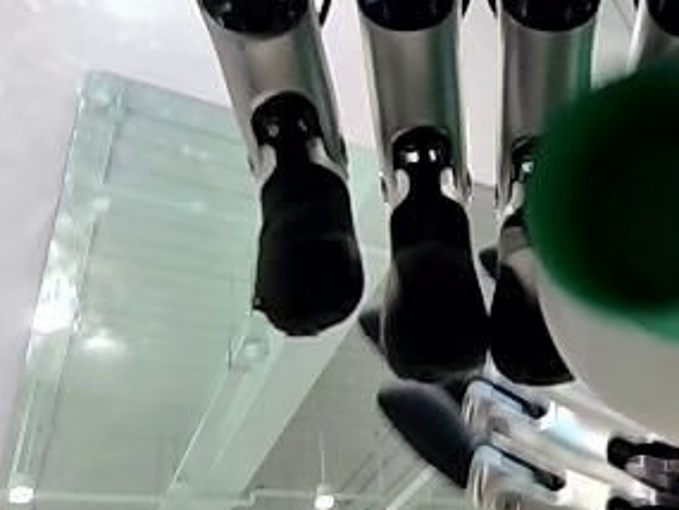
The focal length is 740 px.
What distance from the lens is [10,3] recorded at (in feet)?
2.411

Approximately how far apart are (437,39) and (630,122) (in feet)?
0.145

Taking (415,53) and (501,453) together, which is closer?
(415,53)

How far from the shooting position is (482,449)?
0.596ft

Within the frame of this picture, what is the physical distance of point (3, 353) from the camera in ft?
1.817

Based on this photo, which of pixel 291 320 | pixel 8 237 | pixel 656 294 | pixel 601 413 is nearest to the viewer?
pixel 656 294

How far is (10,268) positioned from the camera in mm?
593

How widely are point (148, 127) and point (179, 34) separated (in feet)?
0.407

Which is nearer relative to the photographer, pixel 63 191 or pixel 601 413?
pixel 601 413

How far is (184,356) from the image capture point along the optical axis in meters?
0.586

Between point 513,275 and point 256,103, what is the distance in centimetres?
5.3

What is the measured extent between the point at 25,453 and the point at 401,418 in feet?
1.289

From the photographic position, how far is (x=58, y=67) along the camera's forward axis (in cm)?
71.5

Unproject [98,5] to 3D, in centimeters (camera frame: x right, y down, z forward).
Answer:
(-21.5, -23.1, 77.1)

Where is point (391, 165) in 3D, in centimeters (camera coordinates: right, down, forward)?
(1.0, -1.7, 14.6)

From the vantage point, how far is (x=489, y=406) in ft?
0.605

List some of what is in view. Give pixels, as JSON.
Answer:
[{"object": "round green cap", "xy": [675, 201]}]

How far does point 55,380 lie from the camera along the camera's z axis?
0.553 m
